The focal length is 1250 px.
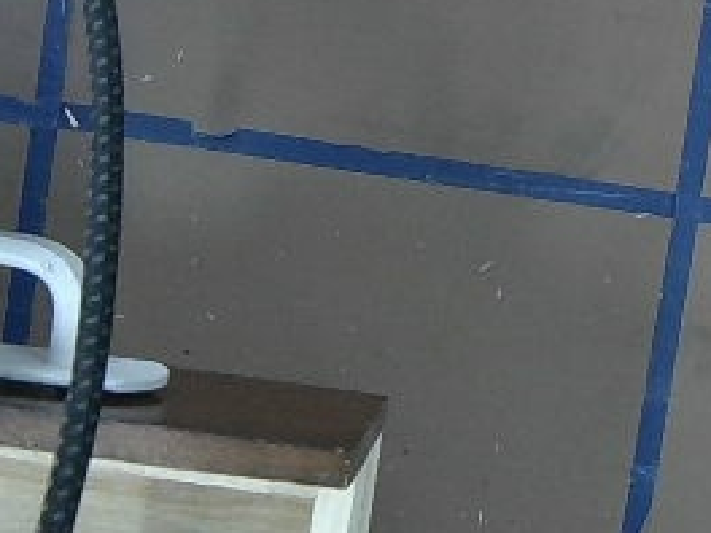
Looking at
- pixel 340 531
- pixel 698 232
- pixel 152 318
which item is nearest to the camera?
pixel 340 531

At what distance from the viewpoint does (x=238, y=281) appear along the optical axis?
48.5 centimetres

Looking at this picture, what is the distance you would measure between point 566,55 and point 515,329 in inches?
4.16

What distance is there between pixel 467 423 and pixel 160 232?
13.6 centimetres

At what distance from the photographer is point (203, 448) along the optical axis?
1.043ft

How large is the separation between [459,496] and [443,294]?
0.08m

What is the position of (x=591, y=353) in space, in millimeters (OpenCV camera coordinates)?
(89, 34, 470)

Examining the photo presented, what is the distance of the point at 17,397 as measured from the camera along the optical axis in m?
0.33

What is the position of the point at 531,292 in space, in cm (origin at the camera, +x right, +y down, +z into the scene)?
(6.6, 1.0, 47.1)

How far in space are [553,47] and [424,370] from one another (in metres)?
0.13

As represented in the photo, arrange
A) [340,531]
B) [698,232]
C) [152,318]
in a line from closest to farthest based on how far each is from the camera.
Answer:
1. [340,531]
2. [698,232]
3. [152,318]

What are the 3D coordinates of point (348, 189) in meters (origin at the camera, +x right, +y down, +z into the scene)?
(-0.002, -0.029, 0.476)

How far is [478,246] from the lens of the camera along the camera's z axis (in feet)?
1.55

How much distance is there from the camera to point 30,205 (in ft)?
1.61

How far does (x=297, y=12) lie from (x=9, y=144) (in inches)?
4.65

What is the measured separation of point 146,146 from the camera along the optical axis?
19.07 inches

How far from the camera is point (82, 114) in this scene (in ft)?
1.59

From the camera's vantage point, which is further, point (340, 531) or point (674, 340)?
point (674, 340)

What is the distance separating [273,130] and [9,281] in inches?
4.49

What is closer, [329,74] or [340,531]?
[340,531]

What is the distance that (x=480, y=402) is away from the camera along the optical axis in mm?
478

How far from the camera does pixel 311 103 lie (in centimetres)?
47.4
